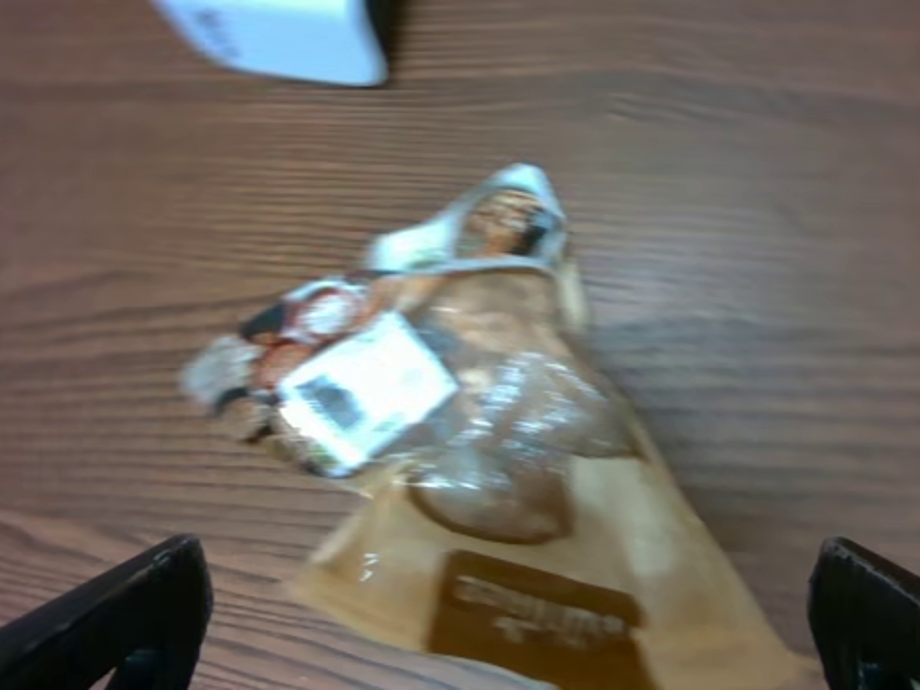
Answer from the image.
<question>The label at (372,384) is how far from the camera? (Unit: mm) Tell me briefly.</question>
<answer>Close to 218 mm.</answer>
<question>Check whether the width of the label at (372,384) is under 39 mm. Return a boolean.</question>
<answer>false</answer>
